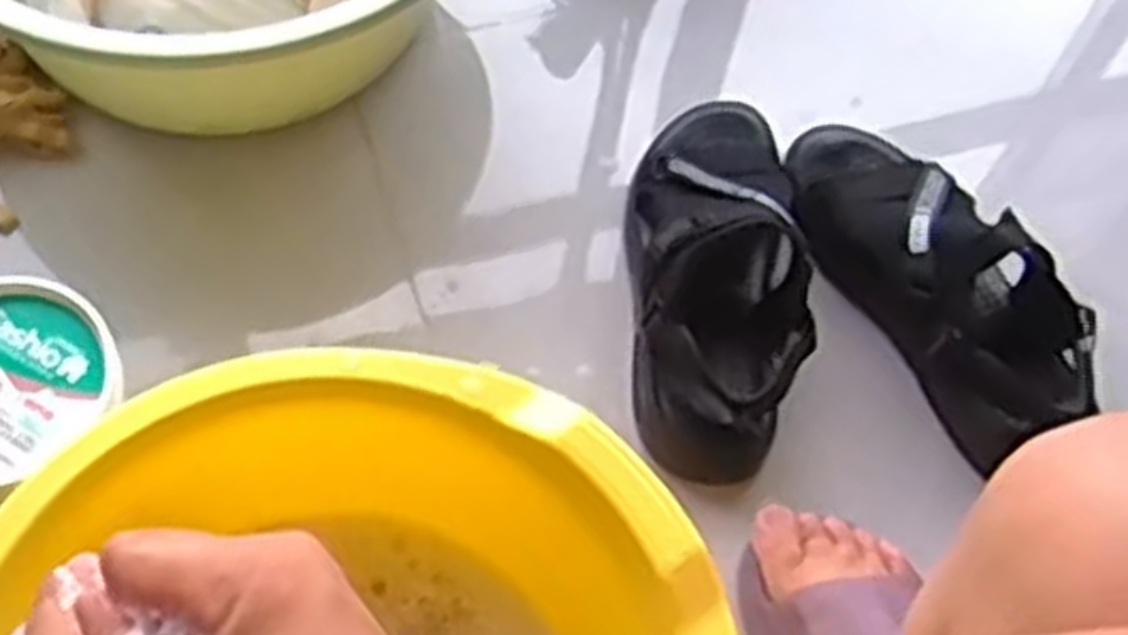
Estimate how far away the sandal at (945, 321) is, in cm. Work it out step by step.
Edge pixels: (831, 125), (1061, 426)
True span ≈ 26.6 cm
Span in the image = √((1061 - 831)² + (426 - 125)²) = 379 px
Focal length ≈ 1270 px
Distance = focal length × true span / span in the image = 1270 × 26.6 / 379 = 89.1 cm
